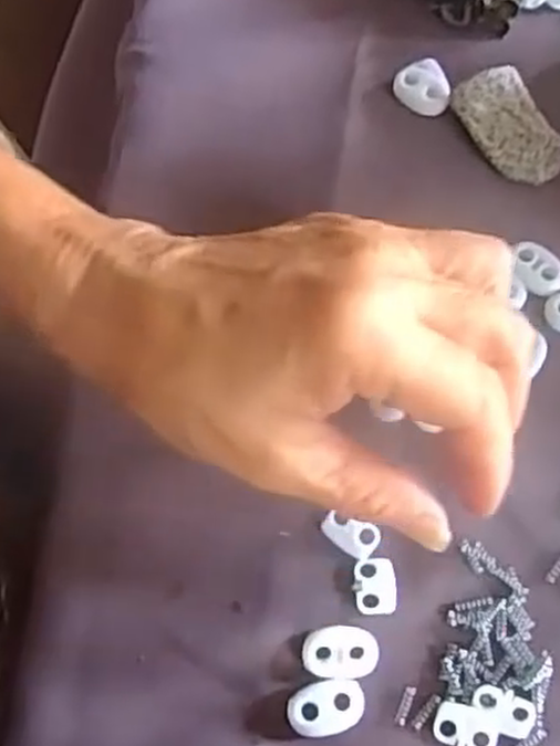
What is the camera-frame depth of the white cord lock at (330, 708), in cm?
25.3
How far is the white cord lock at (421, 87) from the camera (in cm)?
31.7
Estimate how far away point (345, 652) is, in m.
0.253
